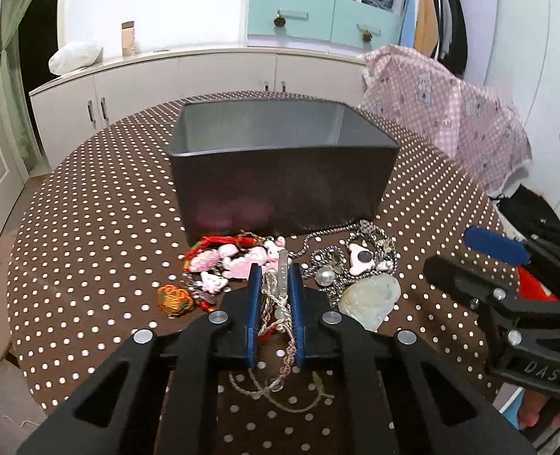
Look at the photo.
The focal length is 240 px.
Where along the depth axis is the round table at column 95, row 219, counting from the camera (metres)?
I'd estimate 0.159 metres.

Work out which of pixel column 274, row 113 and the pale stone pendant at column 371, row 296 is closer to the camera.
The pale stone pendant at column 371, row 296 is closer to the camera.

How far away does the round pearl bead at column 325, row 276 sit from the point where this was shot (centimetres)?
13.9 centimetres or so.

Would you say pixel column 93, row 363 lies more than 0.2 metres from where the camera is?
no

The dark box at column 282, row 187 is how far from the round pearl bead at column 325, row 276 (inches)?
Looks like 2.2 inches.

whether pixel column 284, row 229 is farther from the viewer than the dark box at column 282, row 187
yes

